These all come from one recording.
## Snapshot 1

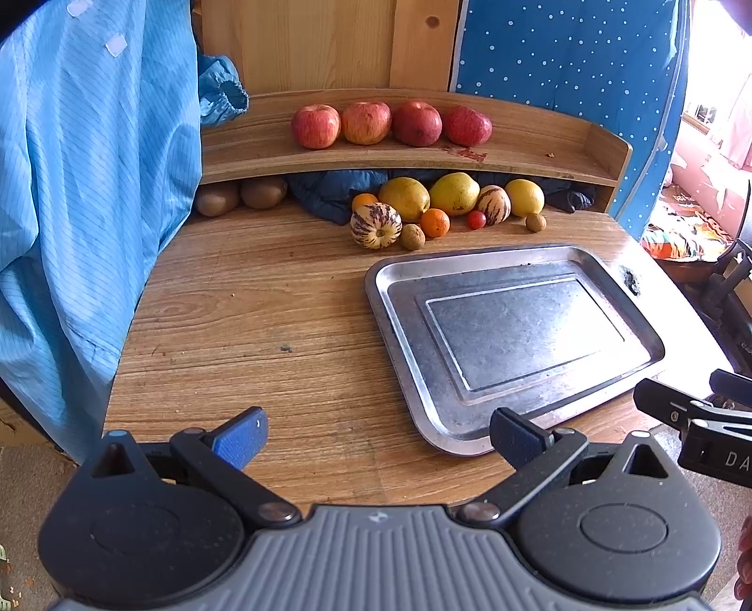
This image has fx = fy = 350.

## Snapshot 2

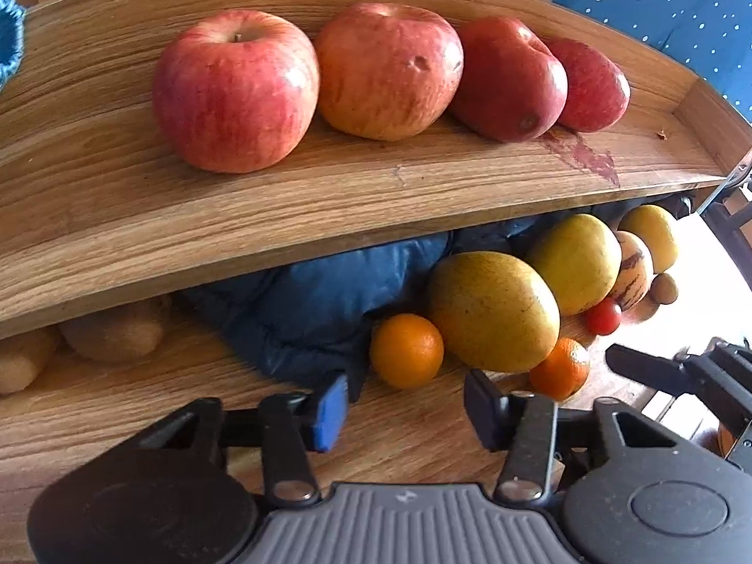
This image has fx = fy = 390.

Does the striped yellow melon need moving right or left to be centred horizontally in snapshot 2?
left
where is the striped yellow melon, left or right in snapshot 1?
right
